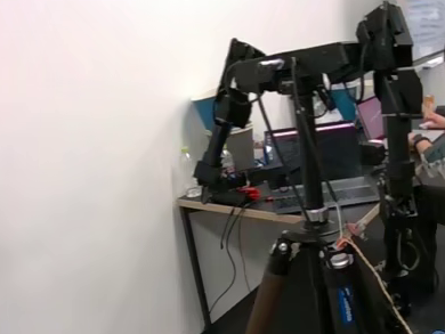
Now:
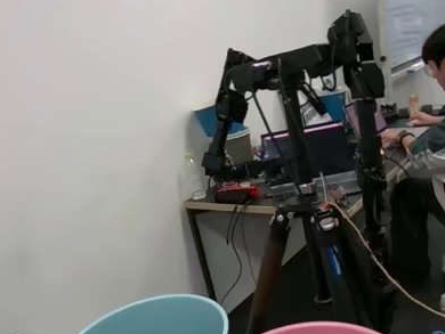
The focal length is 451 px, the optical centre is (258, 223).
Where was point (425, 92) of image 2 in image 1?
[440, 92]
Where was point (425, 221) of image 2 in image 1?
[433, 232]
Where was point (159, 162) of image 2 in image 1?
[151, 155]
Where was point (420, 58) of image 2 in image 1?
[438, 54]
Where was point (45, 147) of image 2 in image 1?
[22, 135]
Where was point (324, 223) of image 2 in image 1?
[336, 261]
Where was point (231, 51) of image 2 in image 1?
[235, 42]
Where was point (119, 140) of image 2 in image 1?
[107, 130]
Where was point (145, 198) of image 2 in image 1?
[134, 195]
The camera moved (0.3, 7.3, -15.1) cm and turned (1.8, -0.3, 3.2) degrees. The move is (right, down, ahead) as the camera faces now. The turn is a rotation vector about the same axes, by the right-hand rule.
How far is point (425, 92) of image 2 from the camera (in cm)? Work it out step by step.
Same point in image 1: (440, 92)
Lens distortion: small
Corrected for the turn = (440, 92) rotated by (-1.8, 0.3, -3.2) degrees = (434, 97)
Disparity in x = 434 − 425 = 9 px, too small to triangulate
Depth ≈ 368.1 cm
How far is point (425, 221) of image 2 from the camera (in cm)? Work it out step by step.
Same point in image 1: (433, 232)
Lens distortion: small
Corrected for the turn = (433, 232) rotated by (-1.8, 0.3, -3.2) degrees = (436, 236)
Disparity in y = 236 − 221 = 15 px
Pixels from centre = 236 − 223 = 13 px
Depth = (focal length × move down − pixels from centre × move ahead) / disparity = (451 × 7.3 − 13 × (-15.1)) / 15 = (3292.3 − (-196.3)) / 15 = 3488.6 / 15 = 232.6 cm
